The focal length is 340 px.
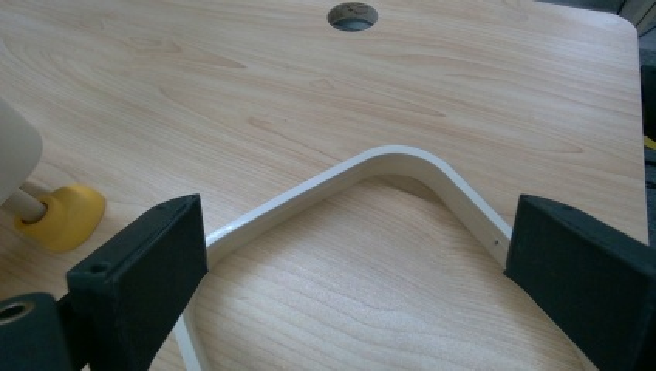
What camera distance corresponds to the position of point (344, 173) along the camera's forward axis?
0.665ft

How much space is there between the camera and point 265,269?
20.4 centimetres

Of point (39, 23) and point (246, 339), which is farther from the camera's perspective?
point (39, 23)

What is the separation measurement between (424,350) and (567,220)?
128 mm

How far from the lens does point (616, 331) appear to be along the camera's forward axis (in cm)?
6.5

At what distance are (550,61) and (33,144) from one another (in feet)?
1.203

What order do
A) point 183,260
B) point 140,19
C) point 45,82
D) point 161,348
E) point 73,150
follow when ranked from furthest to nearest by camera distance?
1. point 140,19
2. point 45,82
3. point 73,150
4. point 161,348
5. point 183,260

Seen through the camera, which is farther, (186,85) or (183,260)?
(186,85)

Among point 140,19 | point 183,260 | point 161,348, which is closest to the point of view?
point 183,260

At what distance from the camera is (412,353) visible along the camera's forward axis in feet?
0.581

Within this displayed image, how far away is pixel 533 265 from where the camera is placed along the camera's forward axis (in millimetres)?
86

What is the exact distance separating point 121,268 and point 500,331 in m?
0.188

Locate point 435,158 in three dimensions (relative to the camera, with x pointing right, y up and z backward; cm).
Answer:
(6.5, 1.6, -20.1)

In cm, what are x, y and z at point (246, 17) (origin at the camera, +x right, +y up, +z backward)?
(-8.2, 17.0, -33.9)

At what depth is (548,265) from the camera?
8.1 cm

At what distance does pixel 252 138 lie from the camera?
25.7cm

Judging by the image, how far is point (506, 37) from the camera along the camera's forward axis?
304 millimetres

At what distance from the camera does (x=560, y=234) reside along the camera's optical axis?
77mm

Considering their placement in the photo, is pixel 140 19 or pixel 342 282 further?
pixel 140 19

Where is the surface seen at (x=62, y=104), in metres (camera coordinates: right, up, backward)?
(-0.228, 0.070, -0.288)

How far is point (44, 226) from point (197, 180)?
0.298 ft

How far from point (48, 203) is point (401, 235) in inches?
8.54
